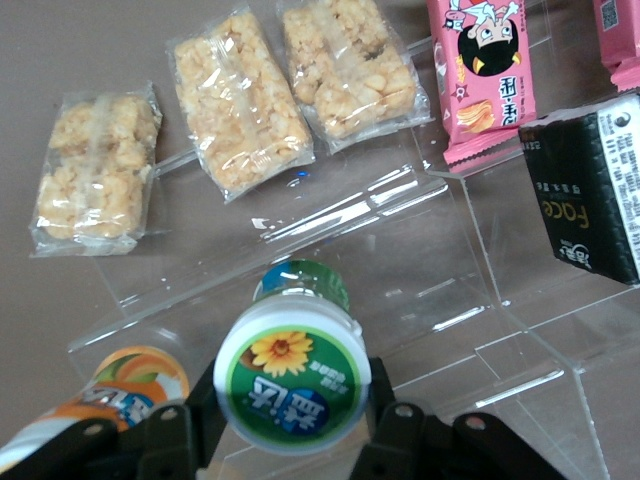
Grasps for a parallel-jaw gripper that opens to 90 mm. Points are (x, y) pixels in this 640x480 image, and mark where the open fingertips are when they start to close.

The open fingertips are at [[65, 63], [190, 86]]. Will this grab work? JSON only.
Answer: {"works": false, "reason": "misses"}

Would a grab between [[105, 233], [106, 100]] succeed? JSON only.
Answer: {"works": false, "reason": "finger_hits_object"}

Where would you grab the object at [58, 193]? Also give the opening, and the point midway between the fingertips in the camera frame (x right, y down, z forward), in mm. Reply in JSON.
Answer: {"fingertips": [[40, 167], [171, 169]], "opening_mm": 89, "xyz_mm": [-148, -49, 258]}

